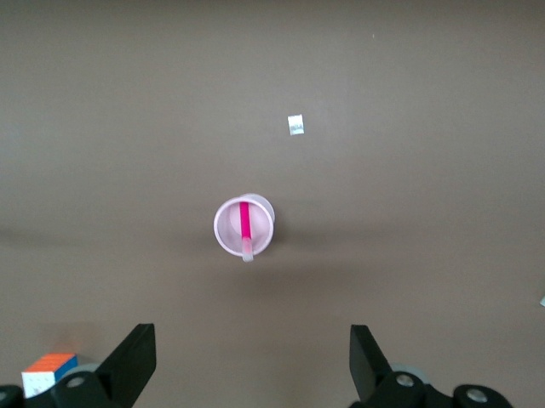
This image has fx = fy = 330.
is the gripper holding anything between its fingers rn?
No, nothing between them
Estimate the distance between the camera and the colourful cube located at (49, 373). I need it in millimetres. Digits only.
597
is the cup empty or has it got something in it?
Has a pink stick-like item in it
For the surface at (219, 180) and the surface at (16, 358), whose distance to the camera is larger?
surface at (16, 358)
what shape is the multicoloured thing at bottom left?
Cube-shaped
